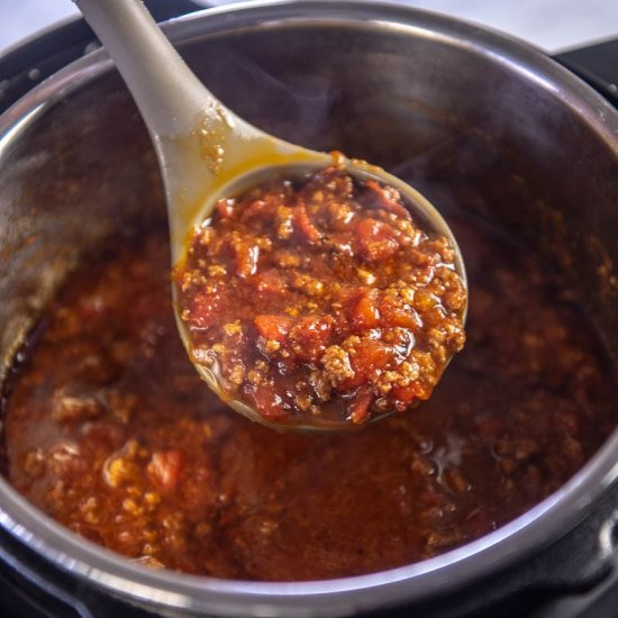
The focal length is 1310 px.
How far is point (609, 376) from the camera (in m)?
0.43
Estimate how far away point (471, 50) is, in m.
0.42
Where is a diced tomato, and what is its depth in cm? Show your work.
Pixel: (375, 241)
Opposite edges: (356, 225), (393, 254)
Apparent size = √((393 - 356)² + (254 - 225)²) = 47 px
Actual size ≈ 1.4 cm
Distance = focal length × actual size / apparent size = 1310 × 1.4 / 47 = 39.0 cm
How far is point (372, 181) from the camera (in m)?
0.42
